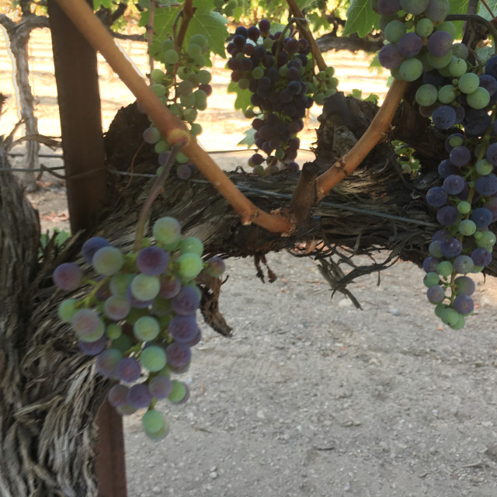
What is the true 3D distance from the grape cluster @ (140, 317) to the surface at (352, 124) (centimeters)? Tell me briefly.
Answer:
Best guess: 27.7 cm.
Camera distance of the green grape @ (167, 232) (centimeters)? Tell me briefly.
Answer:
35.9 cm from the camera.
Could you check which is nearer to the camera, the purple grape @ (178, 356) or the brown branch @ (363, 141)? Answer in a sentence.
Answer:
The purple grape is in front.
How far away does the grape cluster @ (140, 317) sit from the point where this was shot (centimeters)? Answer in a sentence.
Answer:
The depth is 38.4 cm.
